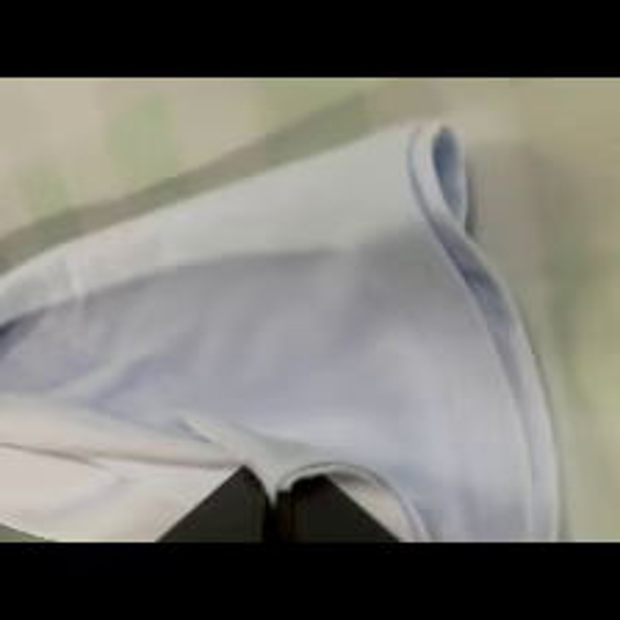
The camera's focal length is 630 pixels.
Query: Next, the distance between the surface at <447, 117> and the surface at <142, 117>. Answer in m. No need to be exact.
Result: 0.12 m.
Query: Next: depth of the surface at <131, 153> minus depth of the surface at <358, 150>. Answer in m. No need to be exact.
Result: 0.07 m.
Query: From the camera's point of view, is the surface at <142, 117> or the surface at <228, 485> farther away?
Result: The surface at <142, 117>.
